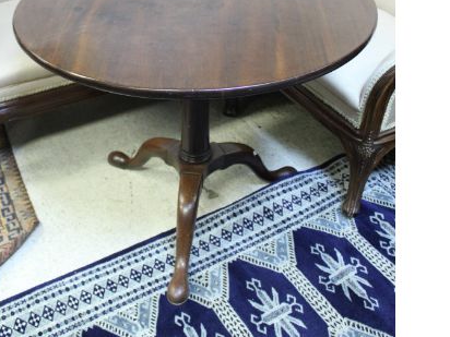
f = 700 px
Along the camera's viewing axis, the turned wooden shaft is 201 centimetres out.
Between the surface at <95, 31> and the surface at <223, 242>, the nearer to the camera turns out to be the surface at <95, 31>.
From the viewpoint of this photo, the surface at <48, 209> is 219 centimetres away.
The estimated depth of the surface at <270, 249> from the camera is 205 centimetres.
